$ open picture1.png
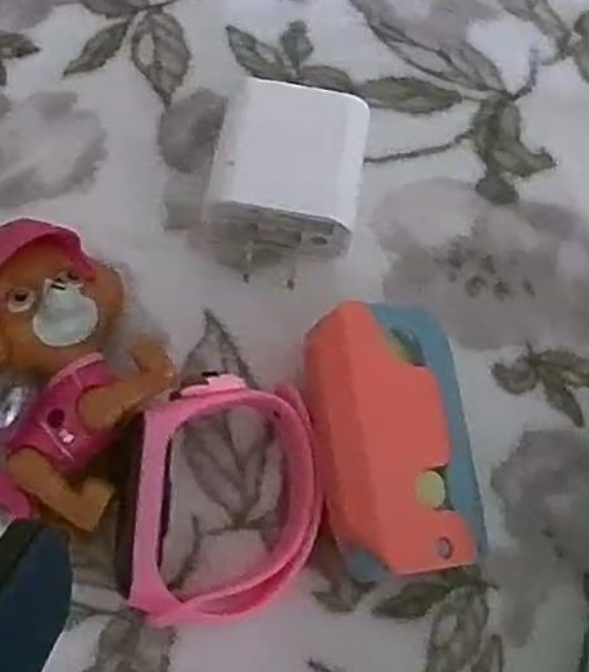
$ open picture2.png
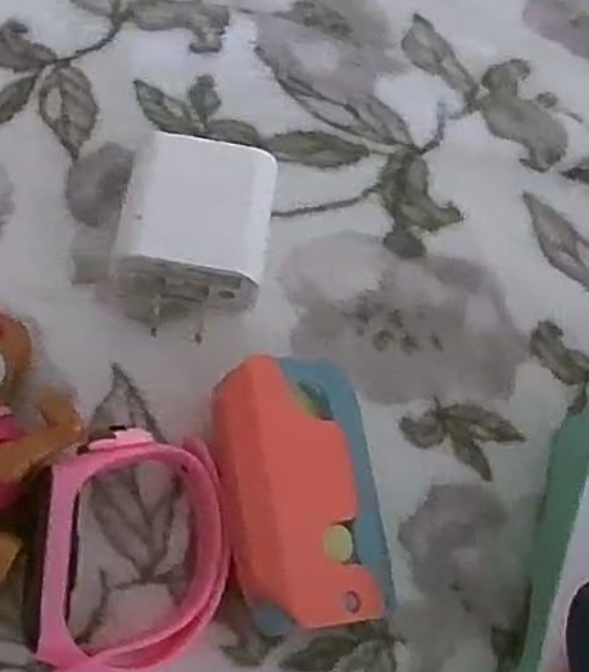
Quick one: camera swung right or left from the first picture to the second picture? right
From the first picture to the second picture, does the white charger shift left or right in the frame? left
